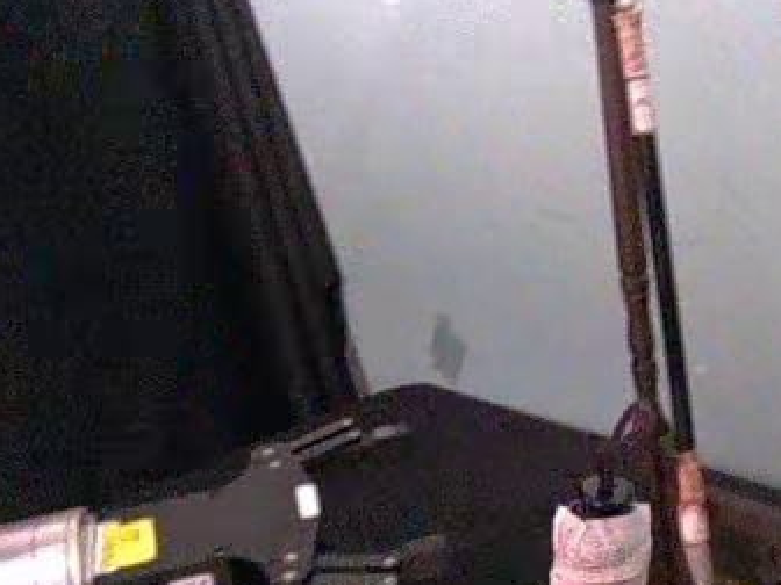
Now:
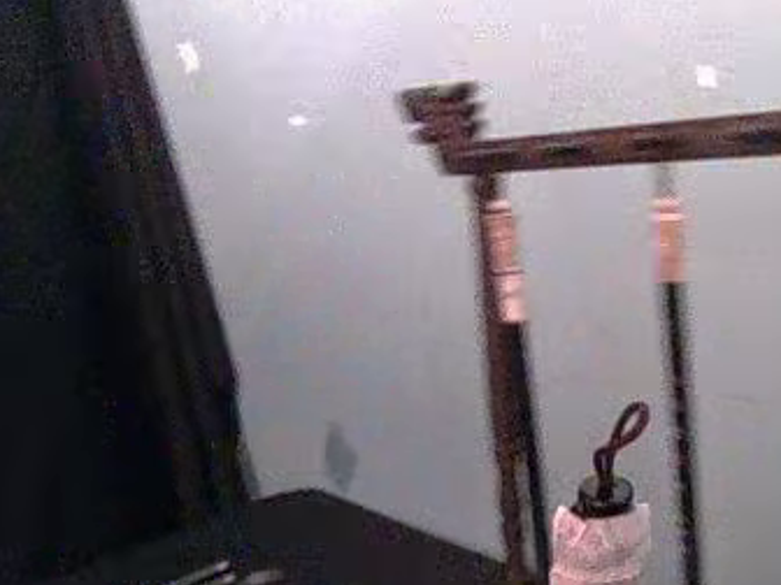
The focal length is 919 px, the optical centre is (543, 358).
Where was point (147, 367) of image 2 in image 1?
[254, 271]
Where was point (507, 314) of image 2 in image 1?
[636, 125]
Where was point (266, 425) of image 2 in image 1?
[372, 325]
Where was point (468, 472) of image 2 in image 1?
[580, 351]
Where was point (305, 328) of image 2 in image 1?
[407, 219]
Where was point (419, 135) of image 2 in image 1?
out of view
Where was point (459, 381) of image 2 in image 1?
[568, 257]
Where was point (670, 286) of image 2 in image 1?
out of view
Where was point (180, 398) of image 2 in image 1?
[287, 300]
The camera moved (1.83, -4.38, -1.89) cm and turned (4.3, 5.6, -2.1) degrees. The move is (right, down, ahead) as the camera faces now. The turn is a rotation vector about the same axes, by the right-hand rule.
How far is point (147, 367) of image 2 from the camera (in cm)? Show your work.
Same point in image 1: (254, 271)
Lens distortion: small
Corrected for the turn = (254, 271) rotated by (-4.3, -5.6, 2.1) degrees = (156, 326)
Disparity in y = 326 - 367 = -41 px
Pixels from centre = 326 - 358 = -32 px
Depth = (focal length * move down - pixels from centre * move ahead) / disparity = (919 * (-4.38) - (-32) * (-1.89)) / (-41) = (-4025.22 - 60.48) / (-41) = -4085.7 / (-41) = 99.7 cm
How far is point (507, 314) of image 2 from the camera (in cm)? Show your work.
Same point in image 1: (636, 125)
Lens distortion: small
Corrected for the turn = (636, 125) rotated by (-4.3, -5.6, 2.1) degrees = (552, 200)
Disparity in y = 200 - 314 = -114 px
Pixels from centre = 200 - 358 = -158 px
Depth = (focal length * move down - pixels from centre * move ahead) / disparity = (919 * (-4.38) - (-158) * (-1.89)) / (-114) = (-4025.22 - 298.62) / (-114) = -4323.84 / (-114) = 37.9 cm
